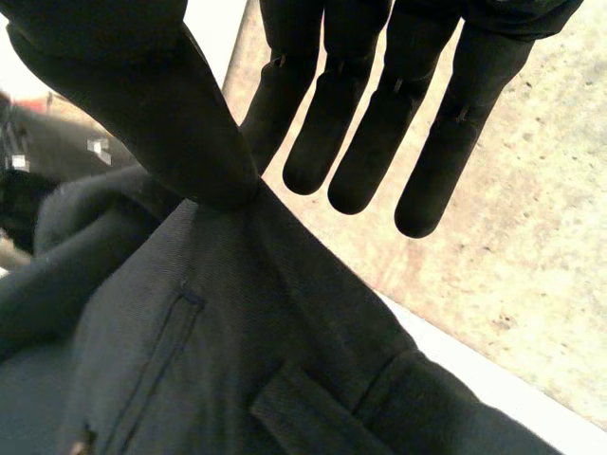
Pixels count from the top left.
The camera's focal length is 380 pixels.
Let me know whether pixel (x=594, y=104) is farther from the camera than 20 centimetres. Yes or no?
yes
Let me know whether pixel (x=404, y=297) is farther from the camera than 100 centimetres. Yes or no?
no
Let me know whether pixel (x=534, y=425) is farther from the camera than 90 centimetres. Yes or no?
no
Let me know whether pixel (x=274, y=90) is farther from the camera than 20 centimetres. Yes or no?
no
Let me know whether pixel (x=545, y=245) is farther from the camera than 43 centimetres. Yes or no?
yes
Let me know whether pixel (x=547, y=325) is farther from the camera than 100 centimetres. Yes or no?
no
